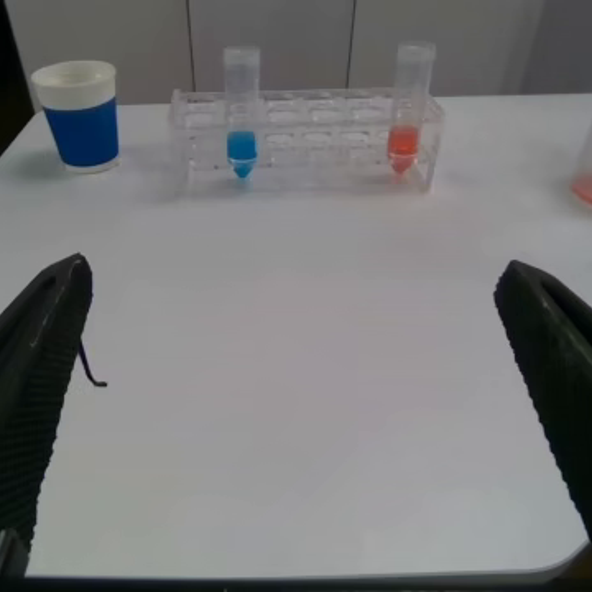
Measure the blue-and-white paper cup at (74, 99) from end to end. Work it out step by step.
True size ≈ 10.8 cm
Edges: (72, 61), (78, 171)
Apparent size = √((78 - 72)² + (171 - 61)²) = 110 px
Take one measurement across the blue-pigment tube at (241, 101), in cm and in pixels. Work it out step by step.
True size ≈ 11.0 cm
Edges: (241, 46), (241, 176)
Apparent size = 176 - 46 = 130 px
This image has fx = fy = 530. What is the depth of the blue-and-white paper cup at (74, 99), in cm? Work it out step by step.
Distance = focal length × true size / apparent size = 530 × 10.8 / 110 = 52.0 cm
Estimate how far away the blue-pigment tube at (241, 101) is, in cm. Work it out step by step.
Distance = focal length × true size / apparent size = 530 × 11.0 / 130 = 44.8 cm
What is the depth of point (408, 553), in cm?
24.1
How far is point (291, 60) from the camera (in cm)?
134.9
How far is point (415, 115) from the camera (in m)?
0.468
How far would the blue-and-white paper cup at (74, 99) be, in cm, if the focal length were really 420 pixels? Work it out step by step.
Distance = focal length × true size / apparent size = 420 × 10.8 / 110 = 41.2 cm
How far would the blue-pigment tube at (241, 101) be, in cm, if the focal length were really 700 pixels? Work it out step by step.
Distance = focal length × true size / apparent size = 700 × 11.0 / 130 = 59.2 cm
